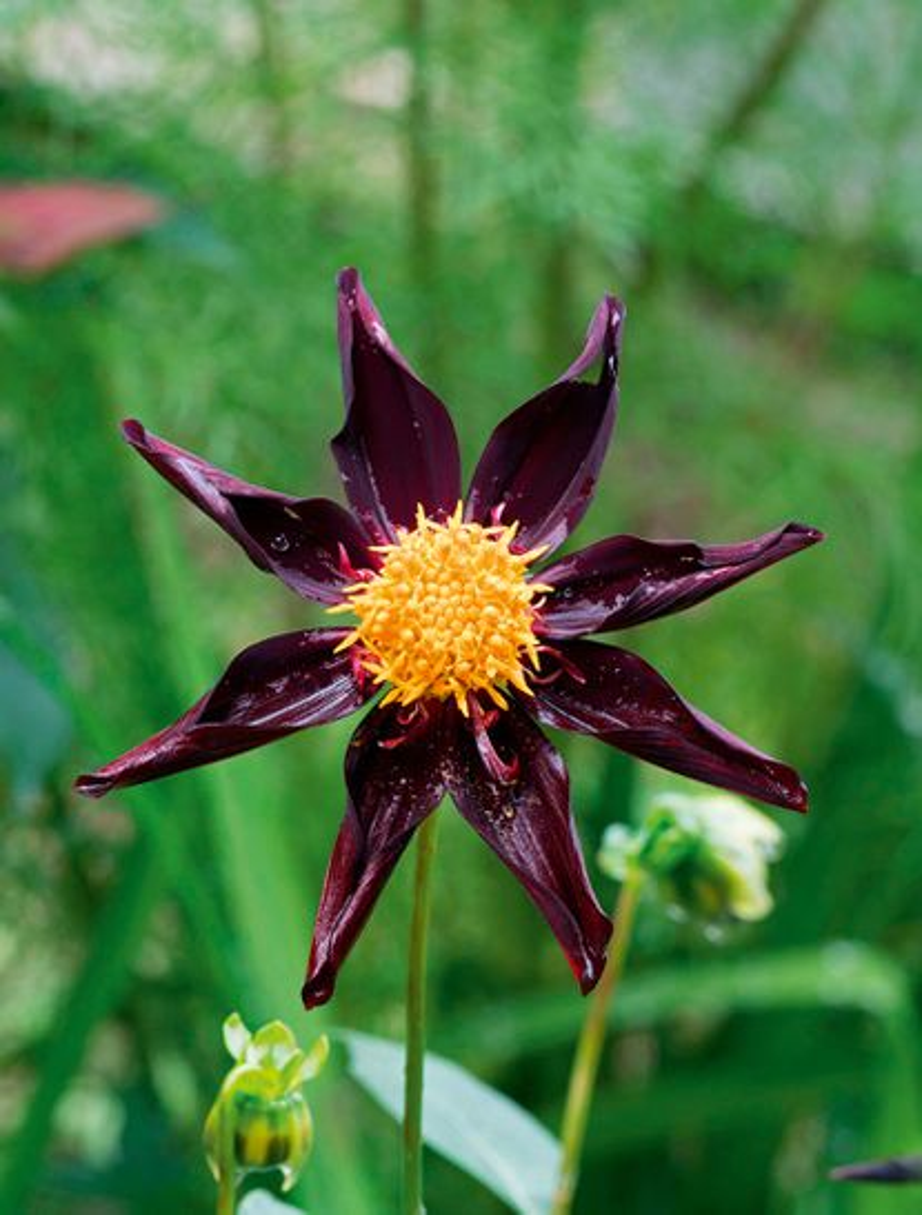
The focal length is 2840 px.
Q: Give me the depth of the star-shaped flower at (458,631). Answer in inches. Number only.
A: 13.5
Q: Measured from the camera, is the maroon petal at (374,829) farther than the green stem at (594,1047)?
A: no
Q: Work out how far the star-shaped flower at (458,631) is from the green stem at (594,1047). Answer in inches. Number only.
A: 2.6
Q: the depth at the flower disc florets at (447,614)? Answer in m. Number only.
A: 0.346
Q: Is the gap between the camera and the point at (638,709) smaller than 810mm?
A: yes
